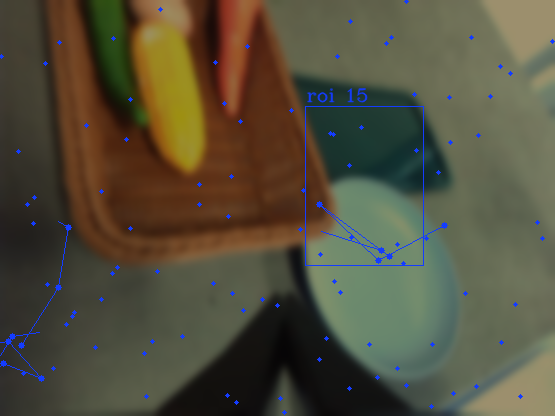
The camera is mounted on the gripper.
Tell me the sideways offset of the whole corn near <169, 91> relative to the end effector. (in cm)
8.9 to the left
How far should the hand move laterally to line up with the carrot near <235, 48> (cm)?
4.7 to the left
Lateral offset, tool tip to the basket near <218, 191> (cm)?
5.9 to the left
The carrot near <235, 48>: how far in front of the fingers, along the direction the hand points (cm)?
29.8
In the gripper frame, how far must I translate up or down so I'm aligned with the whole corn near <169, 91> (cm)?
4.9 up
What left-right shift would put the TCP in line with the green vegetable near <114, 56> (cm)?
13.5 to the left
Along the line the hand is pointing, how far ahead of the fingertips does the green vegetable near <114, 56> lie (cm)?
22.9
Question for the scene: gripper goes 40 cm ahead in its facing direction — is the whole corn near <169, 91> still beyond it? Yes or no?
No.
